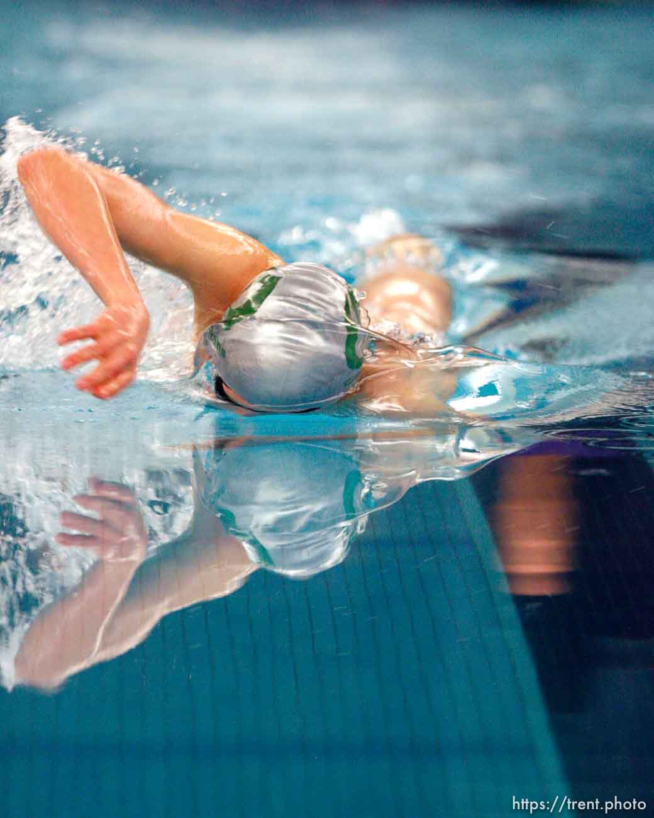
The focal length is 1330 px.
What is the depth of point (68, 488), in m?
1.358
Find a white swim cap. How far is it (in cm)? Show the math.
Pixel: (289, 340)
Edge pixels: (217, 374), (358, 307)
Size in the image = sqrt((358 - 217)**2 + (374 - 307)**2) = 156 px
Physical size ~ 18.0 cm
Depth = focal length * physical size / size in the image = 1330 * 18.0 / 156 = 153.5 cm
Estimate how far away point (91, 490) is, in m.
1.358
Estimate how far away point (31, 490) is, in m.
1.346
